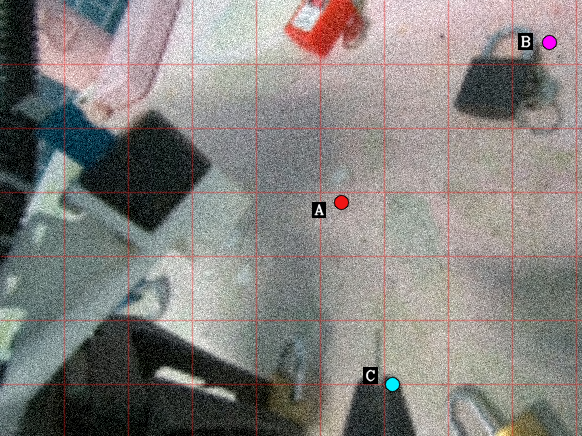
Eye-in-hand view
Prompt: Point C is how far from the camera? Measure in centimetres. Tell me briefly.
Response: Seen from the camera, point C lies at a depth of 8.9 cm.

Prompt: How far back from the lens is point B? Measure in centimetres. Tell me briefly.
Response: In this image, the depth of point B is roughly 15.2 cm.

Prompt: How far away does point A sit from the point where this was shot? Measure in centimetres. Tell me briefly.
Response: Point A lies at roughly 21.8 cm from the camera.

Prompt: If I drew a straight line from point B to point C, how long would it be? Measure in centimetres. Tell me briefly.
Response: Between point B and point C, the distance is 17.8 cm.

